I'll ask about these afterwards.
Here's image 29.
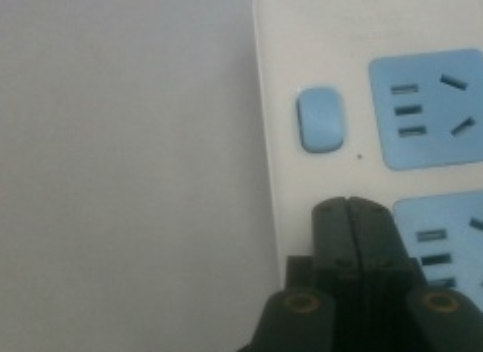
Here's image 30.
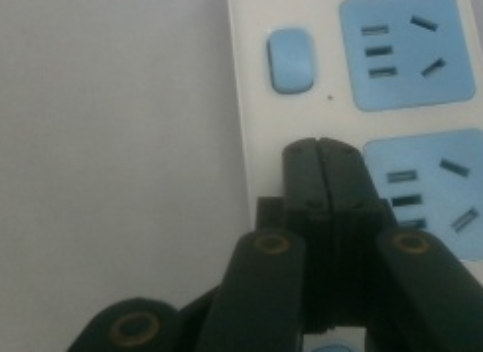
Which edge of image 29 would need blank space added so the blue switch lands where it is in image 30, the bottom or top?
bottom

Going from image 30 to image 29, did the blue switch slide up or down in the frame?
down

